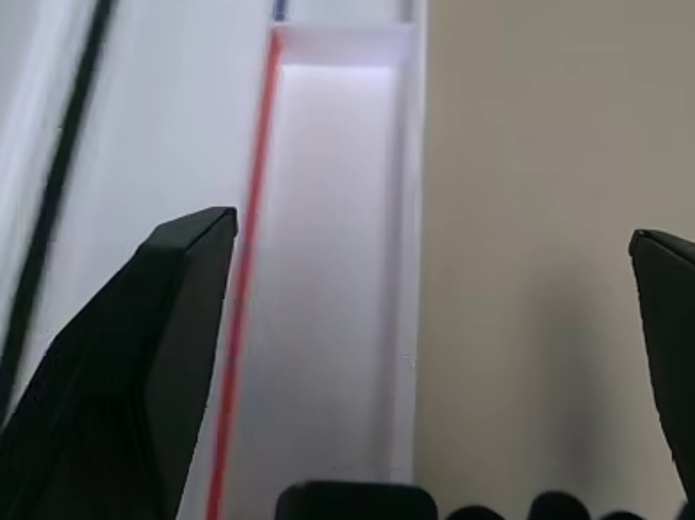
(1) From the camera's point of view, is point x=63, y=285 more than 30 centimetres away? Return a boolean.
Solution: False
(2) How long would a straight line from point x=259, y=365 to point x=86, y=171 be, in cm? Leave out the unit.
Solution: 6.4
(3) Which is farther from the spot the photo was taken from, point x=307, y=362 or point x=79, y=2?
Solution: point x=79, y=2
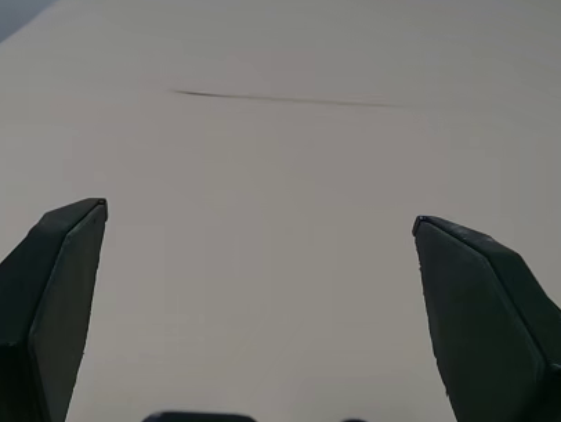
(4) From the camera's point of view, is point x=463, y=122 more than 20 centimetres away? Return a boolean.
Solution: True
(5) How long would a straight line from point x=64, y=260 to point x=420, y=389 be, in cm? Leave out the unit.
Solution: 15.7
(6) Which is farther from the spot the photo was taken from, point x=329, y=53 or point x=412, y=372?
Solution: point x=329, y=53
